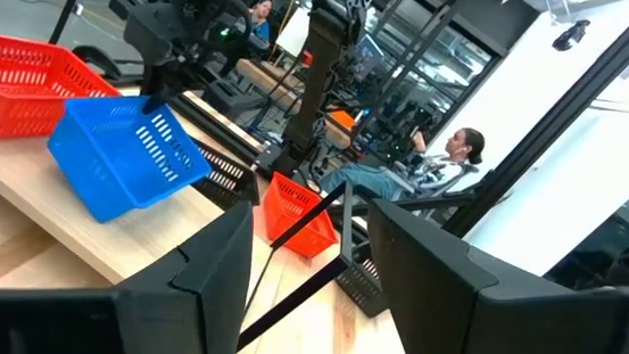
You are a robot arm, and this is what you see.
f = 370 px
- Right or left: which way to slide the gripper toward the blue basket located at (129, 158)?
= left
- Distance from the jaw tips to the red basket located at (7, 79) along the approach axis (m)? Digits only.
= 0.310
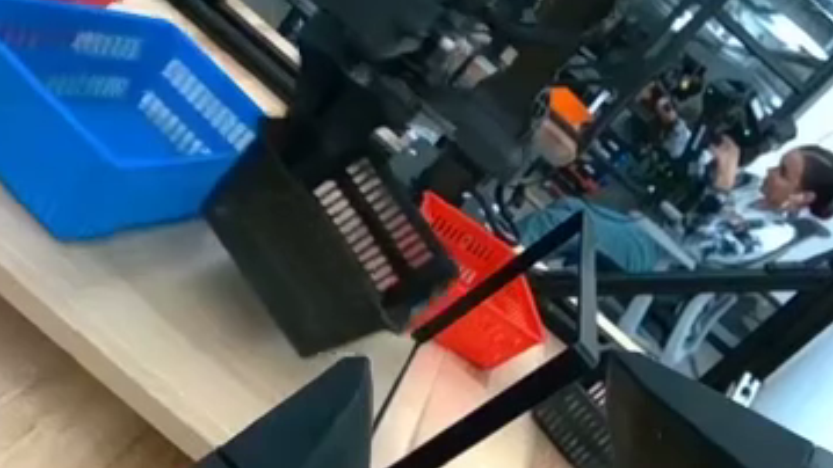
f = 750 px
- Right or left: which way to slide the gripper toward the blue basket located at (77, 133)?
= left
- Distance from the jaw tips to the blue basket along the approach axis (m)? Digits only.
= 0.201
